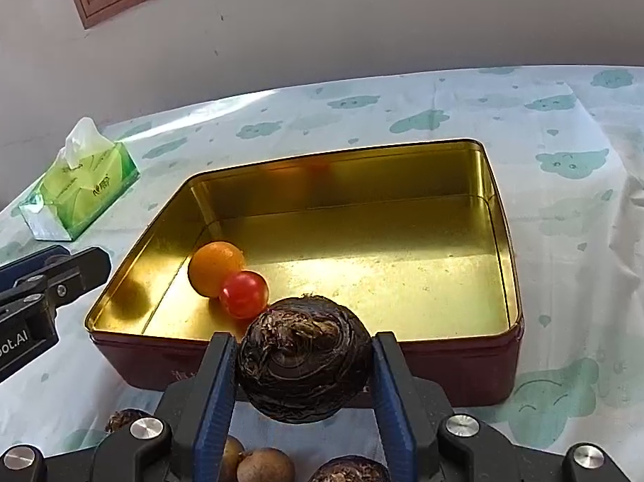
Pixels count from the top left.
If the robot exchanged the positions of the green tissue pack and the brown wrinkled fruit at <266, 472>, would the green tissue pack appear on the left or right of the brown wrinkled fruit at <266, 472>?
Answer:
right
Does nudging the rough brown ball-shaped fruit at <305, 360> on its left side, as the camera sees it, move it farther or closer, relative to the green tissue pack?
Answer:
farther
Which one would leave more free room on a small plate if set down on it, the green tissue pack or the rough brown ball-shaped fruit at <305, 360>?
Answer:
the rough brown ball-shaped fruit
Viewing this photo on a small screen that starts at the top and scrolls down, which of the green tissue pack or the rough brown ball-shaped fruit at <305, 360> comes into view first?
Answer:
the green tissue pack
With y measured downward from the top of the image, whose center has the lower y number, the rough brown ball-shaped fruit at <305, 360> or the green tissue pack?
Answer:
the green tissue pack
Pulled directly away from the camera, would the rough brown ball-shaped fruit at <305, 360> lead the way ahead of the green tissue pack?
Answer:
no
